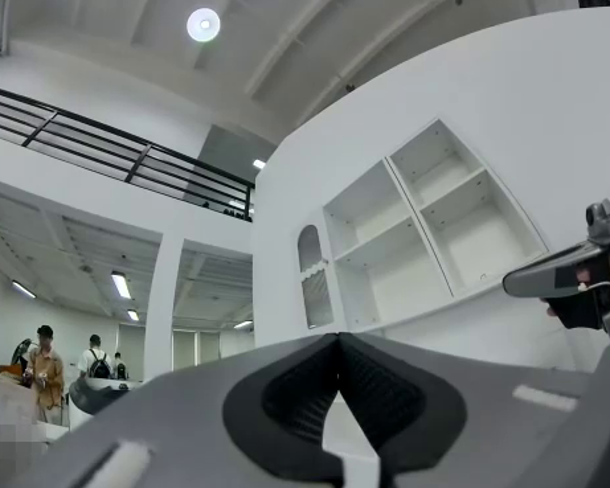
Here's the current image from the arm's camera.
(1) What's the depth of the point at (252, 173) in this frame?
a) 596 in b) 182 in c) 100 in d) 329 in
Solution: b
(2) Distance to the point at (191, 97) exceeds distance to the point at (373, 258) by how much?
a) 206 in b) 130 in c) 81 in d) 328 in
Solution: c
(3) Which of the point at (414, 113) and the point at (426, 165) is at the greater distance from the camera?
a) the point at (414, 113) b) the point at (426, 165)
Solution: a
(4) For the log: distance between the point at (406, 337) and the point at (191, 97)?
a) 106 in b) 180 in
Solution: b
